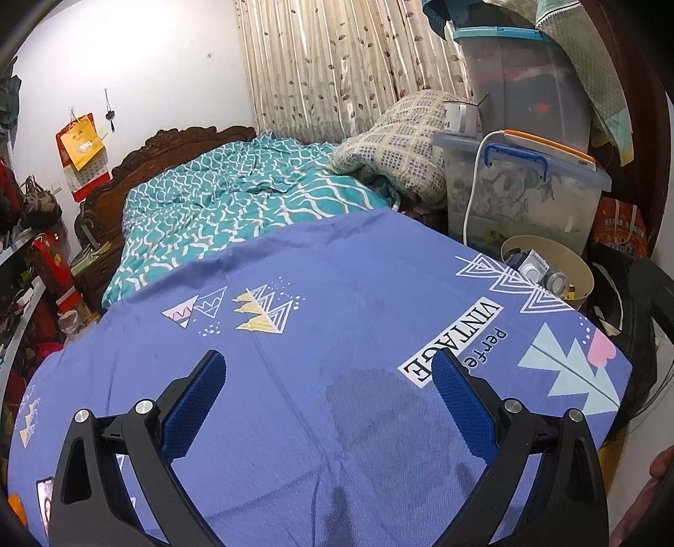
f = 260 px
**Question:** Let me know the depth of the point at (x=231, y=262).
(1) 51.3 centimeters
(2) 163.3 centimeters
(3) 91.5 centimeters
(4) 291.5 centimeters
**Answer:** (1)

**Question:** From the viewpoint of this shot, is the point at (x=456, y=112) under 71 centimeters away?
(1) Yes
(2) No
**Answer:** (1)

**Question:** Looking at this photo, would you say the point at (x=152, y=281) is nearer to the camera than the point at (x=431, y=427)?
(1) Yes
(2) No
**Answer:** (2)

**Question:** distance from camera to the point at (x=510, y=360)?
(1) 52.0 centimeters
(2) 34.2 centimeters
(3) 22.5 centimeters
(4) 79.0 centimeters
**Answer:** (3)

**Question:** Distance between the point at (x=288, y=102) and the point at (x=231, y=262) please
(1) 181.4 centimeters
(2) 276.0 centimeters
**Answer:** (1)

